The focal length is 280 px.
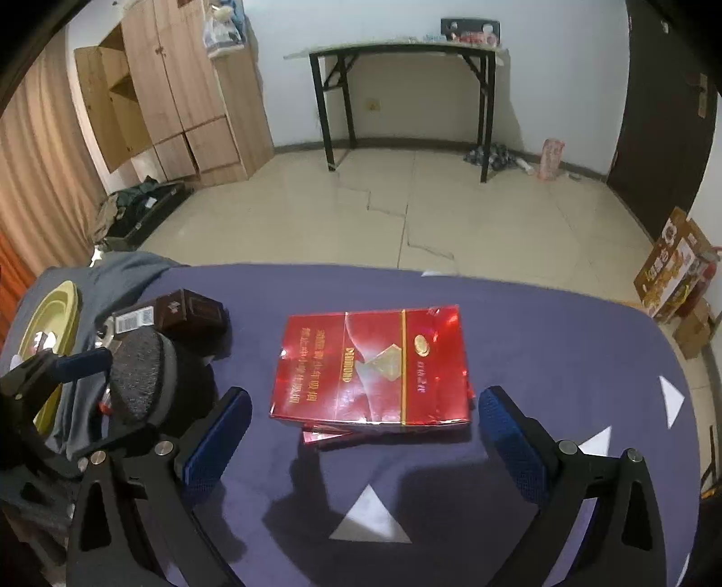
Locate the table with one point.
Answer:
(542, 342)

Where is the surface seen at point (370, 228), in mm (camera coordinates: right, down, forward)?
(16, -302, 1085)

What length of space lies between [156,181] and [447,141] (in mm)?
2007

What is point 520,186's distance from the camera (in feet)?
4.063

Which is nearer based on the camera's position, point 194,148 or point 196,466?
point 196,466

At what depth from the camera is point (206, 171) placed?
4.969 feet

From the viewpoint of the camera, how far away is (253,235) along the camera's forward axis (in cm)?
115.4

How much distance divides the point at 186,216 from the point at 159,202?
254mm

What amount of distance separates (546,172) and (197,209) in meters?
2.085

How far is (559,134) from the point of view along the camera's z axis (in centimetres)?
119.2

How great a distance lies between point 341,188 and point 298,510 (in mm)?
1385

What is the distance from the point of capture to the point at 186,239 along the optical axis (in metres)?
1.231

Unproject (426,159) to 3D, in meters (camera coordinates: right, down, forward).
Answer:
(0.356, -0.859, 1.477)

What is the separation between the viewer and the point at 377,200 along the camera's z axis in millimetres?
1221

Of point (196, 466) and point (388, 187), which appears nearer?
point (196, 466)

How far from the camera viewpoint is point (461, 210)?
1.120 m

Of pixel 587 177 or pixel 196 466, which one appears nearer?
pixel 196 466

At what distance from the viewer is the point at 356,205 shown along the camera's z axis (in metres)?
1.208
